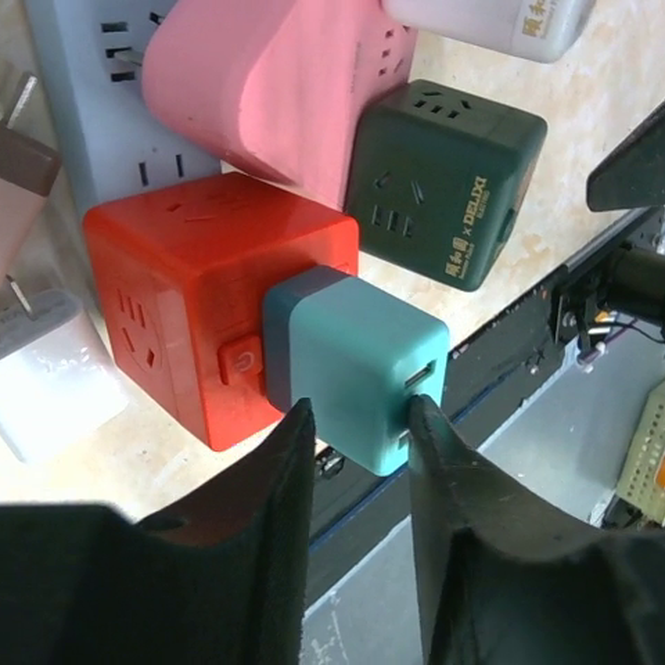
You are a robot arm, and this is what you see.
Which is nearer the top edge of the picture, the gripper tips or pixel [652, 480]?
the gripper tips
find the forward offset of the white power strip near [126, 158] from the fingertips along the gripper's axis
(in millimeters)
around 74 mm
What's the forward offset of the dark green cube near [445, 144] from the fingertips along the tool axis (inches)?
around 3.7 in
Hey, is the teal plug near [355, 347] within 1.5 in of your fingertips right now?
yep
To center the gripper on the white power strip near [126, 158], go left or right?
left
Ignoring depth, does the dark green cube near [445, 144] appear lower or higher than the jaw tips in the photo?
higher
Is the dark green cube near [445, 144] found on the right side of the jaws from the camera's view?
yep
